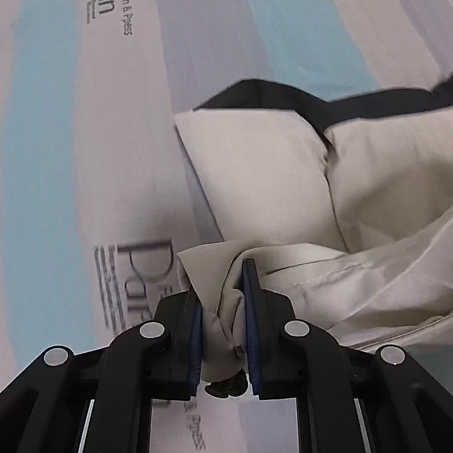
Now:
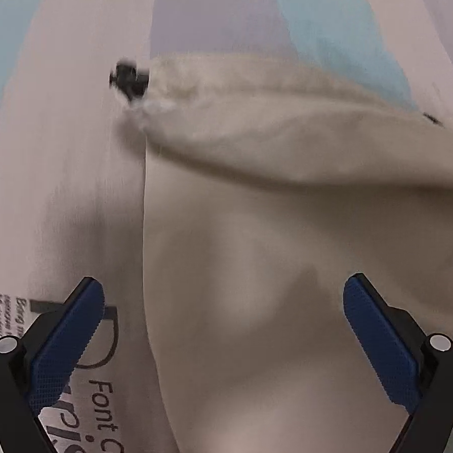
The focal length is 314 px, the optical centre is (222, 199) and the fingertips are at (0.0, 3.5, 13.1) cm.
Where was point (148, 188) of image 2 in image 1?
[199, 171]
